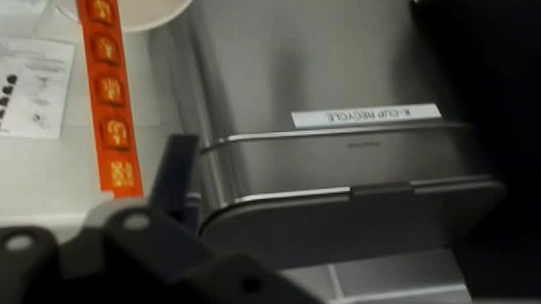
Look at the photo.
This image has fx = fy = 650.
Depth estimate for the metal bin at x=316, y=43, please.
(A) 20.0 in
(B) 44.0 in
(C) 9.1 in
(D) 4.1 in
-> A
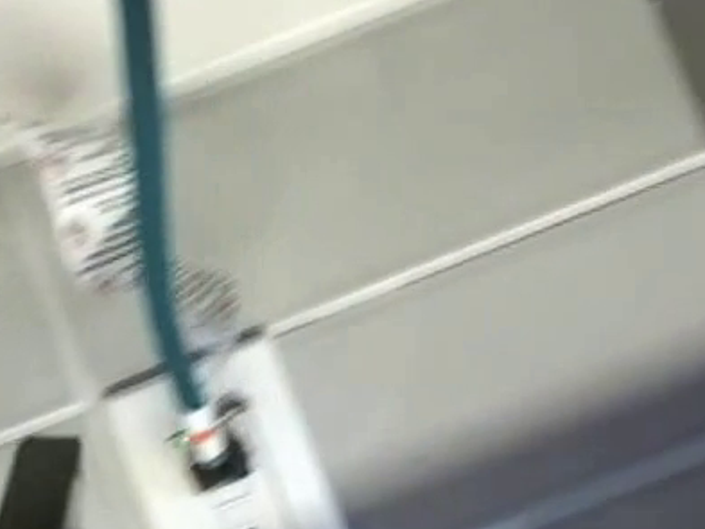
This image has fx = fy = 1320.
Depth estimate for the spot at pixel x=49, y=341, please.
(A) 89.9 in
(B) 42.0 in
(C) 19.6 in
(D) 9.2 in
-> C
